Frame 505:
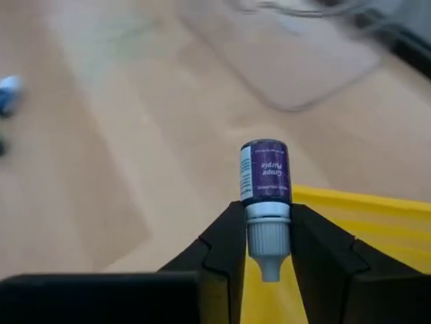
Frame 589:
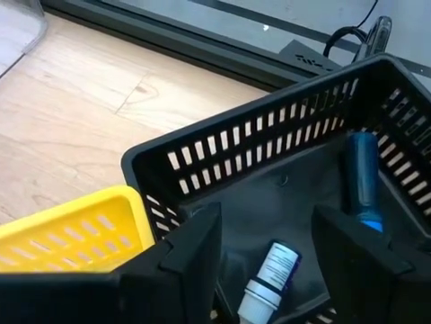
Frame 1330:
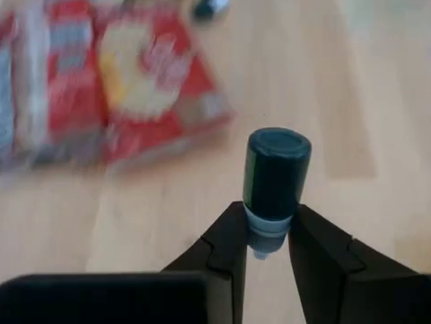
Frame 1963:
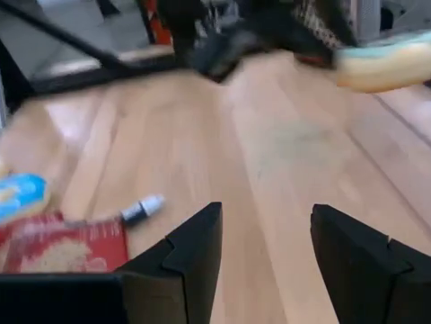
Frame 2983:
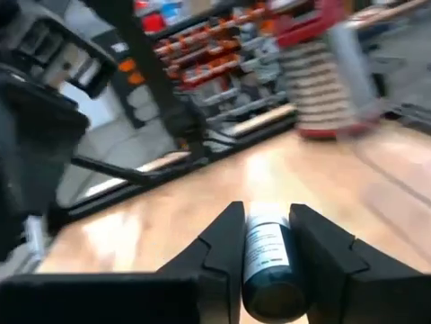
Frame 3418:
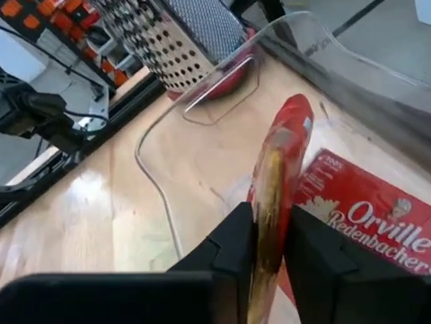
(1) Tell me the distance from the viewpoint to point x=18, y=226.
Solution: 56 cm
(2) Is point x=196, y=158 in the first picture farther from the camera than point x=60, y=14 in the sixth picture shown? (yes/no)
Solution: no
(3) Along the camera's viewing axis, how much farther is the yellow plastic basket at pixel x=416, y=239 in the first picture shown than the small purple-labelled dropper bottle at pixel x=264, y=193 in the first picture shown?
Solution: 8 cm
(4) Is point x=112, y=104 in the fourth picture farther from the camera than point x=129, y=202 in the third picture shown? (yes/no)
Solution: yes
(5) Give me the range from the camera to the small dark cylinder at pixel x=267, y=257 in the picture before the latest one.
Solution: 8 cm
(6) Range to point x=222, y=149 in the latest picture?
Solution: 34 cm
